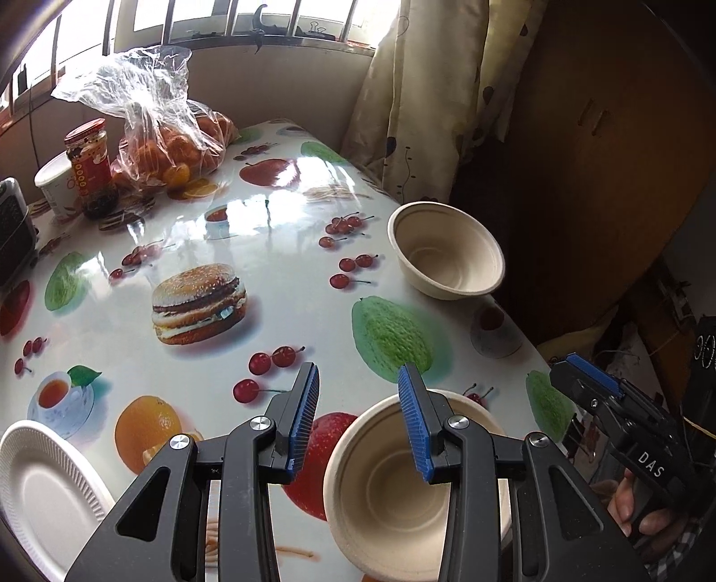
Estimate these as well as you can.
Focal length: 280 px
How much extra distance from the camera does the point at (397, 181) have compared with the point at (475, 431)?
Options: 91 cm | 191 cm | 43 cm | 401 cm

43 cm

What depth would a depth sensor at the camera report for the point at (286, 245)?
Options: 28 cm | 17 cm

28 cm

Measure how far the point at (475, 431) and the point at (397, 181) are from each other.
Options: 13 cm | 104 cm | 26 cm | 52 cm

52 cm

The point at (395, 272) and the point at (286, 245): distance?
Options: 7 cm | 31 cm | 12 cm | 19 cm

12 cm

